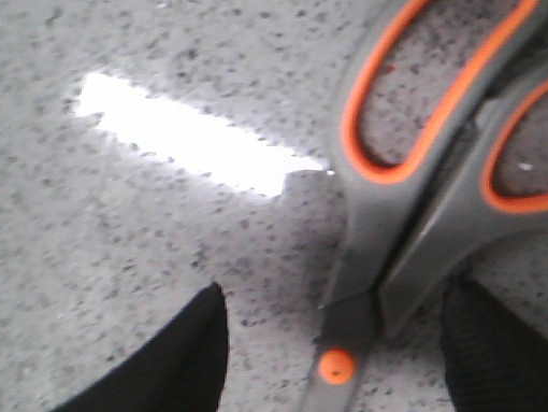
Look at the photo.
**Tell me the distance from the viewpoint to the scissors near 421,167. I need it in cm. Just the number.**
13.6

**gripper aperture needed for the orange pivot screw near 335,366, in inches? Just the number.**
0.4

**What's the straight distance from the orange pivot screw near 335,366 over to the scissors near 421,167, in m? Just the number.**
0.060

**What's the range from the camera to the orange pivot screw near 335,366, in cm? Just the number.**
14.6

